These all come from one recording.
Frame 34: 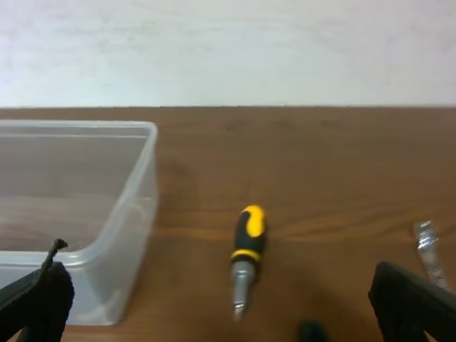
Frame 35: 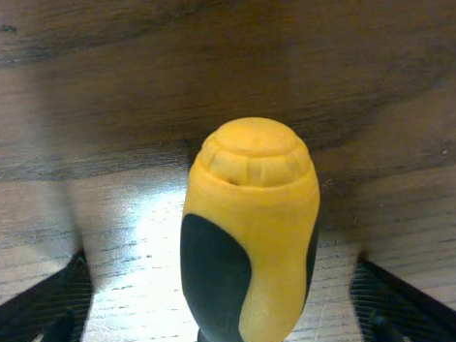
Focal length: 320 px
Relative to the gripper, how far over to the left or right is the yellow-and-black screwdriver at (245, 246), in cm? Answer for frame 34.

2.3 to the right

